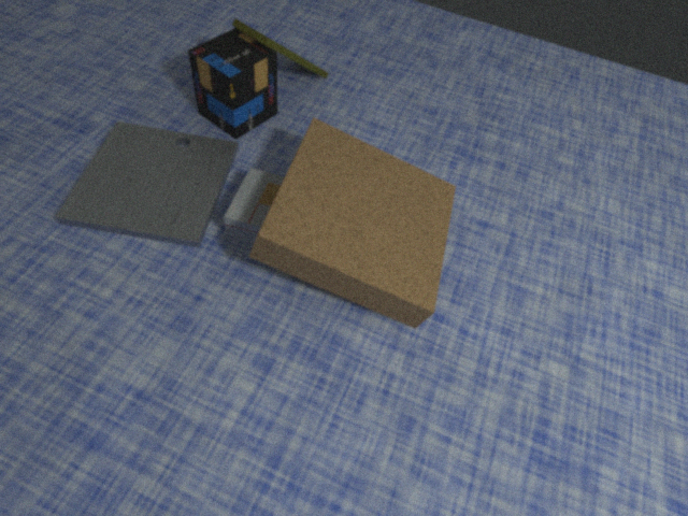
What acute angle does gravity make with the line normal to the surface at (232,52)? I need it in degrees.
0 deg.
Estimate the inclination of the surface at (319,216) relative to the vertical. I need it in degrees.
75 deg.
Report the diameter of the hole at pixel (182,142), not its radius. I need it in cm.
1.5 centimeters.
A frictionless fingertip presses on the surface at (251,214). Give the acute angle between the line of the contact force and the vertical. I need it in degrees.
0 deg.
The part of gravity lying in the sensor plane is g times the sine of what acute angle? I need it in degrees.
36 deg.
